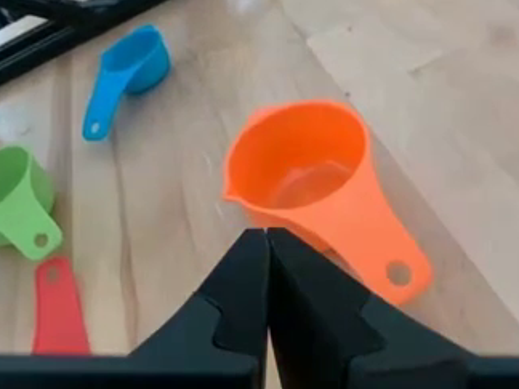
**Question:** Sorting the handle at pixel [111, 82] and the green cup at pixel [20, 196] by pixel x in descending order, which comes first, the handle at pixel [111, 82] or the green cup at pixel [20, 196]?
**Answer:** the handle

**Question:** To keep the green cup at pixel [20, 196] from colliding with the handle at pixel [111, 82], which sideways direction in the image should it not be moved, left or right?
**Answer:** right

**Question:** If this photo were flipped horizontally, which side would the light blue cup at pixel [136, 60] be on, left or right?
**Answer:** right

